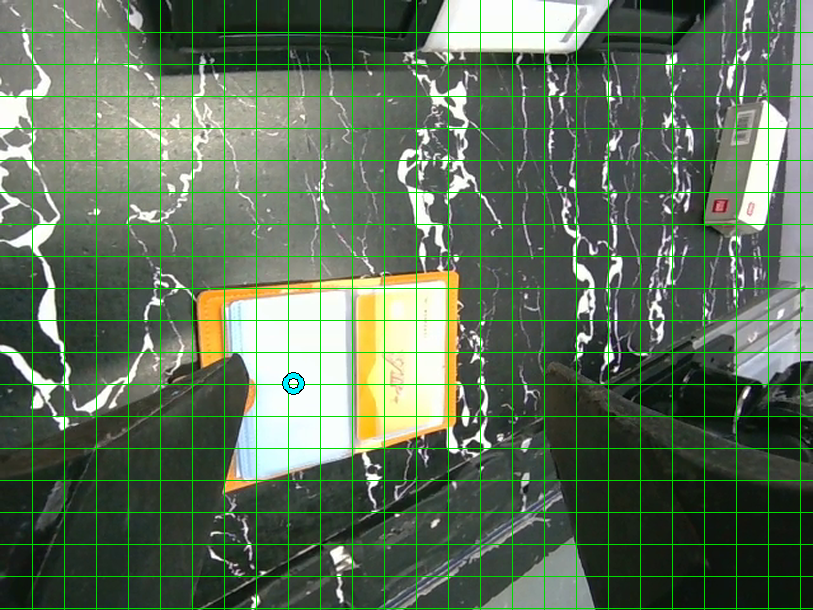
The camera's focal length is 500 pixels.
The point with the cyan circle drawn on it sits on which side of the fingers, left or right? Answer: Left.
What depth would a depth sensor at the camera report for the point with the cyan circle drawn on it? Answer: 0.257m.
